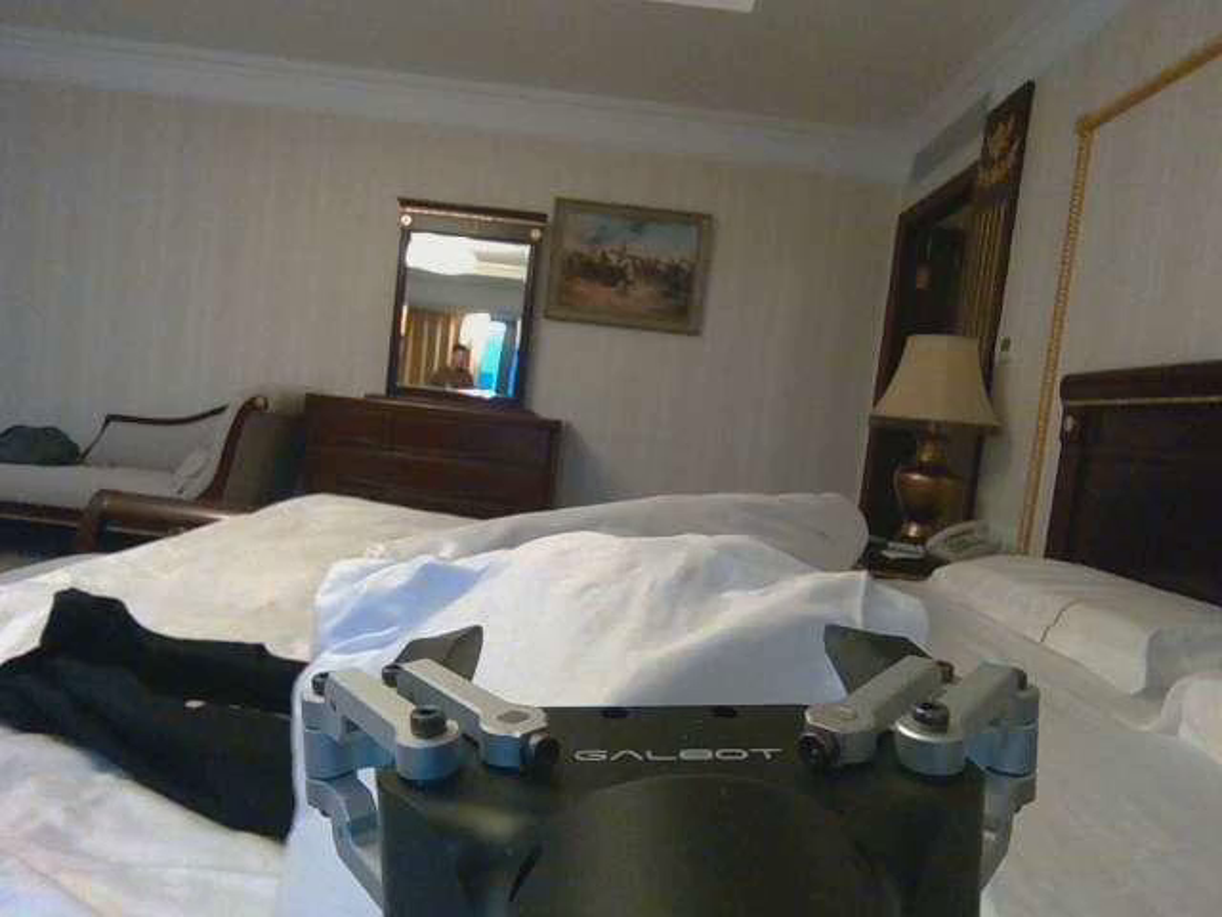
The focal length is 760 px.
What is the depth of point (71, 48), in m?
3.693
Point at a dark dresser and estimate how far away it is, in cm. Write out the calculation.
Location: (440, 457)
Edges: (306, 441), (557, 469)
Size in pixels = sqrt((557 - 306)^2 + (469 - 441)^2) = 253 px
Real size: about 112.0 cm
Depth = focal length * real size / size in pixels = 760 * 112.0 / 253 = 336.4 cm
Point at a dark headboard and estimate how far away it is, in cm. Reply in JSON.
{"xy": [1138, 476], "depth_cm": 182.2}
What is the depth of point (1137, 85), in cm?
205.3
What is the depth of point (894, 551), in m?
2.311
